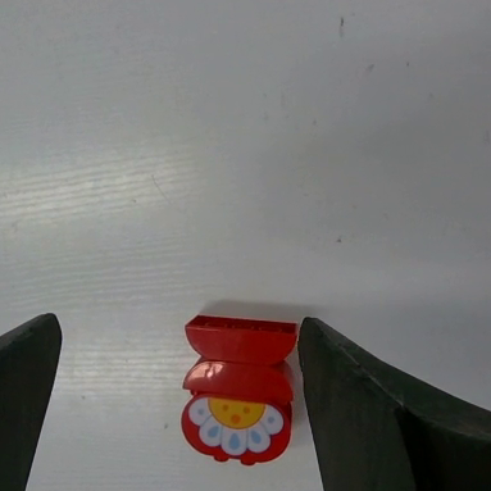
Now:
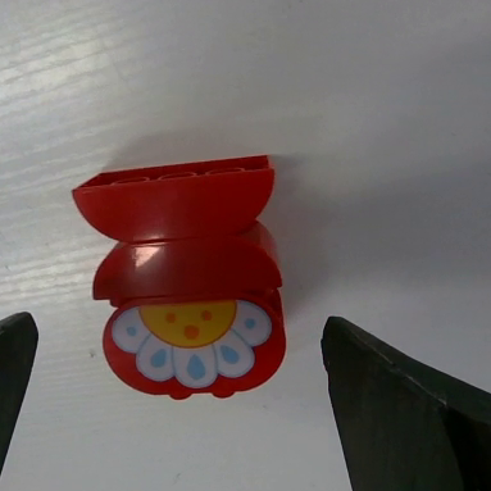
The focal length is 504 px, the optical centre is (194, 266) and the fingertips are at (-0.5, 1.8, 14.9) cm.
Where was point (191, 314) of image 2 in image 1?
[237, 408]
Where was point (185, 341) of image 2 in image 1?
[231, 424]
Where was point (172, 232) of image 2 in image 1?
[235, 358]
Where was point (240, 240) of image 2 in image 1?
[272, 370]
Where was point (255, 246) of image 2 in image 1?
[281, 375]
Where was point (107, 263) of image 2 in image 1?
[194, 369]
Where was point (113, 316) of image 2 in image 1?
[191, 400]
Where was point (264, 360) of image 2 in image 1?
[276, 445]
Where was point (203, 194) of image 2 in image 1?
[255, 340]
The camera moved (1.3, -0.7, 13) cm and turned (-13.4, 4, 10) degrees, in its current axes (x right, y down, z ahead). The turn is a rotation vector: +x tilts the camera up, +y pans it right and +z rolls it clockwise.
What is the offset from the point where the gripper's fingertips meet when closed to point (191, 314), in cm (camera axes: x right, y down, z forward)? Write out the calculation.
In image 1: (237, 408)
Lens distortion: small
Corrected for the turn = (237, 408) rotated by (13.4, -4, -10) degrees = (214, 281)
Parallax in y = 281 - 314 = -33 px
Pixels from centre = 281 - 266 = 15 px
Depth = (focal length * move down - pixels from centre * move ahead) / parallax = (504 * (-0.7) - 15 * 13) / (-33) = (-352.8 - 195) / (-33) = -547.8 / (-33) = 16.6 cm
Right of the camera = (x - centre x) * depth / focal length = (191 - 194) * 16.6 / 504 = -0.1 cm
Down from the camera = (y - centre y) * depth / focal length = (314 - 266) * 16.6 / 504 = 1.6 cm
Offset = (right, down, depth) - fingertips = (-0.1, 1.6, 16.6) - (-0.5, 1.8, 14.9) = (0.4, -0.2, 1.7) cm
Between the fingers? maybe
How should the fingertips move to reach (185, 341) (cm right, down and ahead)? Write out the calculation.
In image 1: (231, 424)
Lens distortion: small
Corrected for the turn = (231, 424) rotated by (13.4, -4, -10) degrees = (211, 296)
Parallax in y = 296 - 341 = -45 px
Pixels from centre = 296 - 266 = 30 px
Depth = (focal length * move down - pixels from centre * move ahead) / parallax = (504 * (-0.7) - 30 * 13) / (-45) = (-352.8 - 390) / (-45) = -742.8 / (-45) = 16.5 cm
Right of the camera = (x - centre x) * depth / focal length = (185 - 194) * 16.5 / 504 = -0.3 cm
Down from the camera = (y - centre y) * depth / focal length = (341 - 266) * 16.5 / 504 = 2.5 cm
Offset = (right, down, depth) - fingertips = (-0.3, 2.5, 16.5) - (-0.5, 1.8, 14.9) = (0.2, 0.7, 1.6) cm
Between the fingers? maybe
